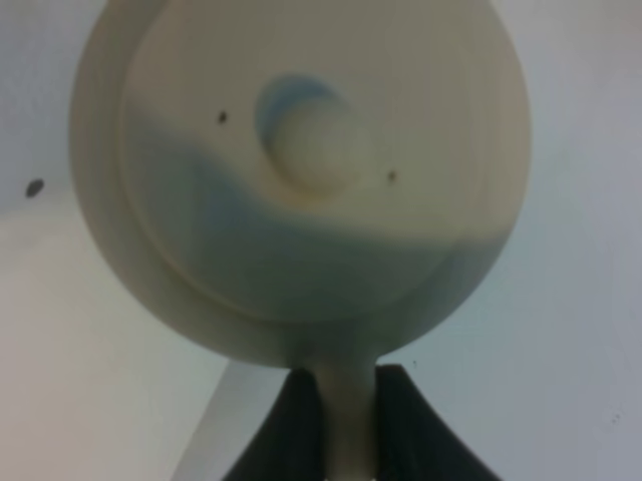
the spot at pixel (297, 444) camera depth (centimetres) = 9
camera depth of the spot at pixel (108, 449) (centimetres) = 38
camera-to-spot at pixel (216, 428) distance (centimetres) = 51
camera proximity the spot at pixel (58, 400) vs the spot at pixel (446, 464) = spot at pixel (446, 464)
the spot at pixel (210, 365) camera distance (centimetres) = 44
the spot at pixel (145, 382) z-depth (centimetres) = 37
